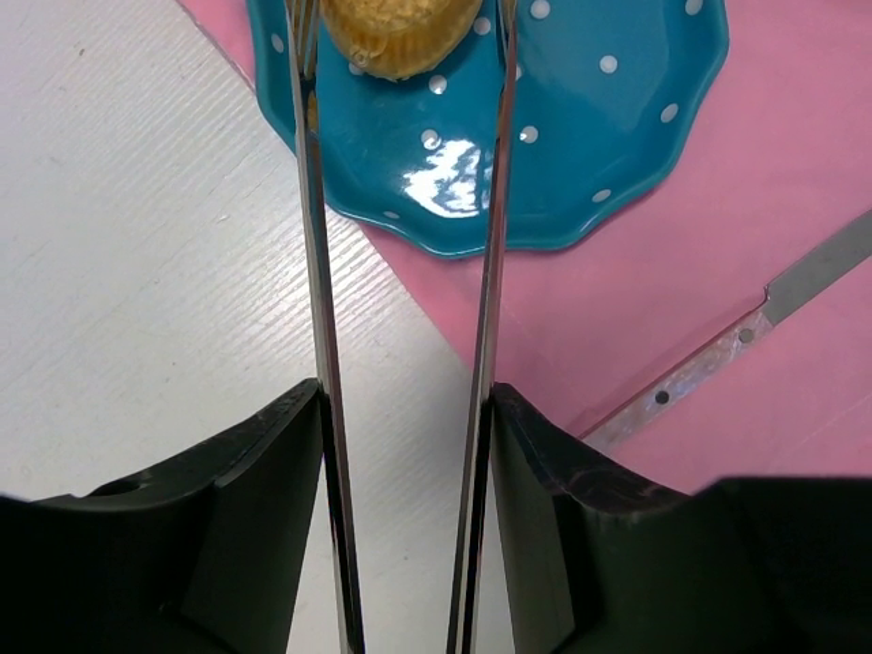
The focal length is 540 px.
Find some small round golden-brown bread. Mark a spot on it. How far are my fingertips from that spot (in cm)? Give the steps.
Where the fingertips would meet: pixel (406, 392), depth ≈ 14.9 cm
Small round golden-brown bread: pixel (395, 40), depth ≈ 20.4 cm
Ahead = object depth - fingertip depth = 20.4 - 14.9 = 5.5 cm
Right of the fingertips ≈ -0.6 cm
Down from the fingertips ≈ -12.9 cm
Straight-line distance = √(ahead² + right² + down²) = √(5.5² + (-0.6)² + (-12.9)²) = 14.0 cm
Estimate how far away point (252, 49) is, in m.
0.239
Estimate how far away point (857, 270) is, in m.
0.238
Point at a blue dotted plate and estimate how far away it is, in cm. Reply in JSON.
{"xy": [616, 78], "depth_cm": 23.0}
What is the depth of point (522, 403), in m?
0.123
